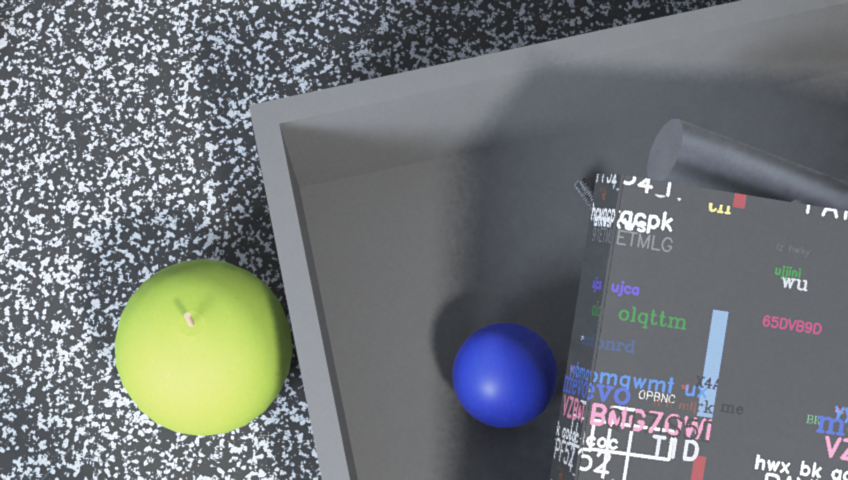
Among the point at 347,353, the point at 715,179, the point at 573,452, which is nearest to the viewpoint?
the point at 573,452

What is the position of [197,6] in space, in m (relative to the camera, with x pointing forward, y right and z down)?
(1.037, -0.097, -0.100)

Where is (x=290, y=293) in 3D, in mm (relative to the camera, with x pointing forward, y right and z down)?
(912, -50, 20)

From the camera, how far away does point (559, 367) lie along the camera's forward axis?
971mm

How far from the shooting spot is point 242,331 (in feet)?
3.03

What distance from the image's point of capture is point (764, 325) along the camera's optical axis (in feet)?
2.76

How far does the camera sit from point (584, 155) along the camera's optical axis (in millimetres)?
1000

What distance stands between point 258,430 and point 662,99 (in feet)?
0.70

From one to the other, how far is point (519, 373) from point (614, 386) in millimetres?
104

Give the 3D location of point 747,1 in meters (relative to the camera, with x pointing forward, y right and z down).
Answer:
(0.940, 0.126, -0.093)

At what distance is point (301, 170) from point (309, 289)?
0.09 m

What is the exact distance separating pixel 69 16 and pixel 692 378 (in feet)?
1.15

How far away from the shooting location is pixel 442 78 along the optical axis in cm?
93.7

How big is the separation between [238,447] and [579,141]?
18.9 cm

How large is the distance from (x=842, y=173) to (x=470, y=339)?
174mm

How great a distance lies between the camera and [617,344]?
83.0cm

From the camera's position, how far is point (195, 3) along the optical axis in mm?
1037

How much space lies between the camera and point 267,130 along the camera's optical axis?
3.067ft

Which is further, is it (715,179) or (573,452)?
(715,179)

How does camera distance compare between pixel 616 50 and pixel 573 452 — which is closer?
pixel 573 452

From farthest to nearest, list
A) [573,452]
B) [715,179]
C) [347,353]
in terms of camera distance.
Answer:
[347,353] > [715,179] > [573,452]

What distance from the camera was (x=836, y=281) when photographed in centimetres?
84.6
